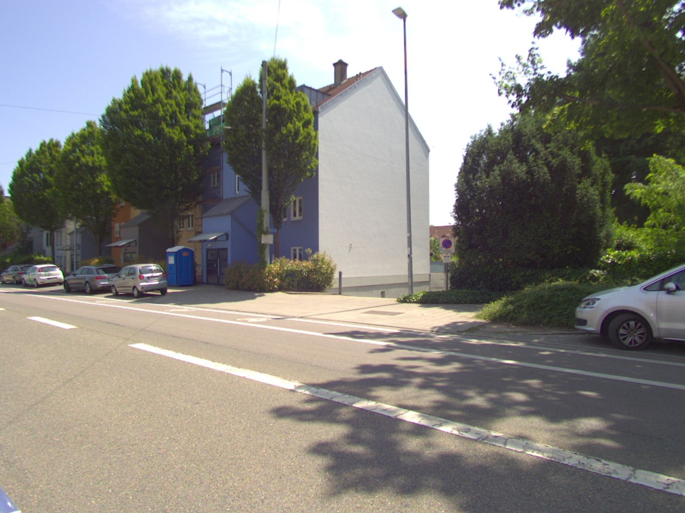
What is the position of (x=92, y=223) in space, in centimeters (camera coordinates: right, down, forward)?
(-2019, -262, 3575)

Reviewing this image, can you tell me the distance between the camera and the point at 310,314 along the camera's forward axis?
44.9 feet

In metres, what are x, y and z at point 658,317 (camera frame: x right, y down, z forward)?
(5.24, 0.98, 7.61)

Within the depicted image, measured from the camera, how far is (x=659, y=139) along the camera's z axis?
78.6ft

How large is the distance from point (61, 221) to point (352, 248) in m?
31.4

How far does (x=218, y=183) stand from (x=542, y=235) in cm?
2145

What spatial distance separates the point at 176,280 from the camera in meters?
24.9

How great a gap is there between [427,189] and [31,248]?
46058 millimetres

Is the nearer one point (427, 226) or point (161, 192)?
point (161, 192)

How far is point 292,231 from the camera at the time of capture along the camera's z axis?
82.1 ft

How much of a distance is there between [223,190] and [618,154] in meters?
22.7

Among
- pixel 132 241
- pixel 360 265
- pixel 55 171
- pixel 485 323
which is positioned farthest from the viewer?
pixel 55 171

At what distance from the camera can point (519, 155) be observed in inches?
617

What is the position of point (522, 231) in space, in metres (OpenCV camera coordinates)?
(5.88, -0.81, 14.82)

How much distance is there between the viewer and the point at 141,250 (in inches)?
1262

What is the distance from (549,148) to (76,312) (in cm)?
1598

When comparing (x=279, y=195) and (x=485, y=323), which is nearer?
(x=485, y=323)

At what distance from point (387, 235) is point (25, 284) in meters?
25.8

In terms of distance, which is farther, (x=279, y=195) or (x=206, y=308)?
(x=279, y=195)

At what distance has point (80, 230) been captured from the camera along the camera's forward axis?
133 ft

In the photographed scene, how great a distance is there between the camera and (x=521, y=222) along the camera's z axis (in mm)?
14861

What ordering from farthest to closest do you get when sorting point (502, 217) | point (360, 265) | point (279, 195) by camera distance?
1. point (360, 265)
2. point (279, 195)
3. point (502, 217)

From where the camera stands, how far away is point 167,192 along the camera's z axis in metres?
26.5
